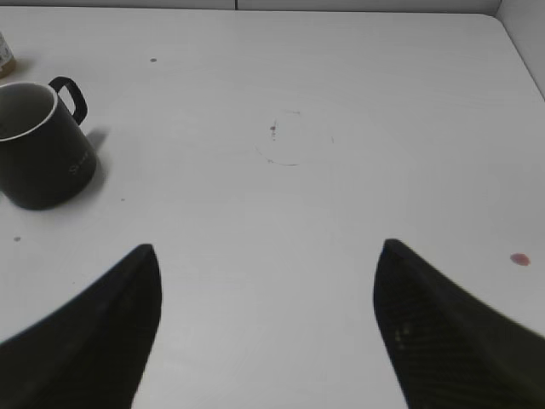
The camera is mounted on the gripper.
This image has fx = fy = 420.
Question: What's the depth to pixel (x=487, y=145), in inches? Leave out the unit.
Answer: 17.5

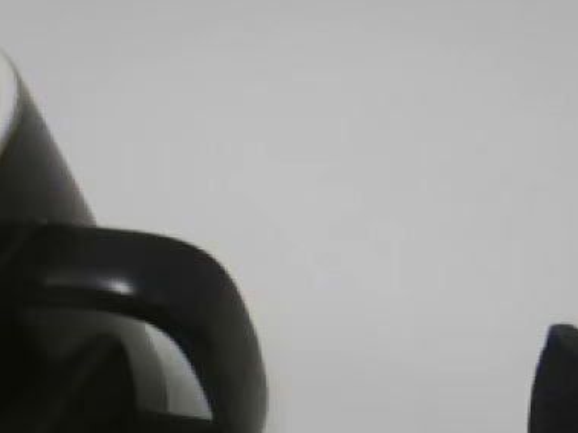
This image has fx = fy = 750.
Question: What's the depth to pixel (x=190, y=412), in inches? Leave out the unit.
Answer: 6.9

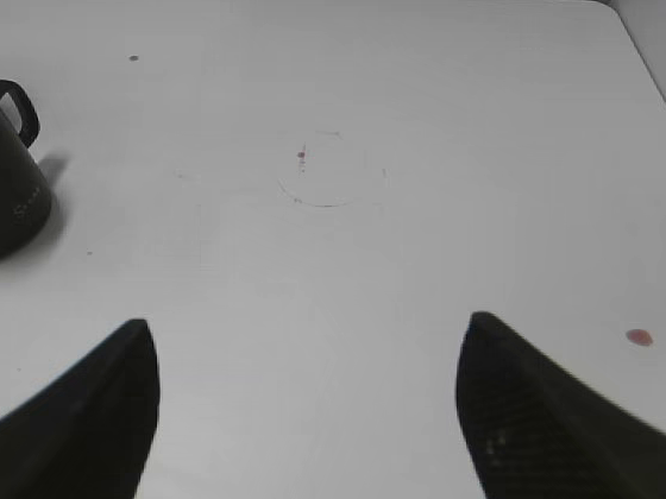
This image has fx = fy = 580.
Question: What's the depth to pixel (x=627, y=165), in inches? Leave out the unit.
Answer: 18.4

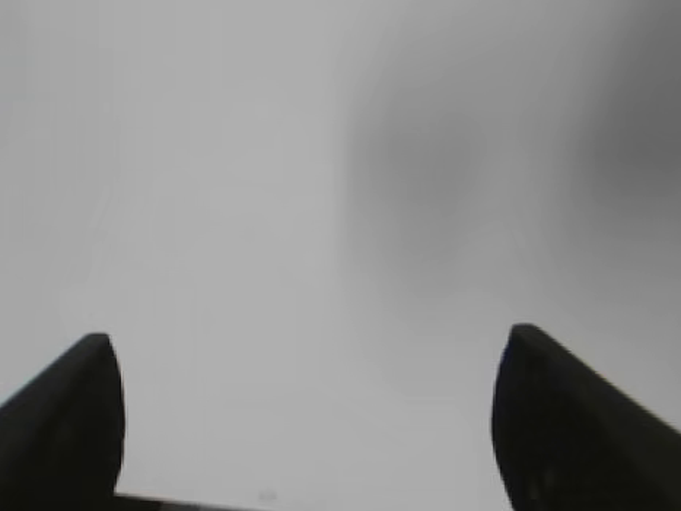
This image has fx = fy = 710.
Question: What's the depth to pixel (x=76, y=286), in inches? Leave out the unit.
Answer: 10.1

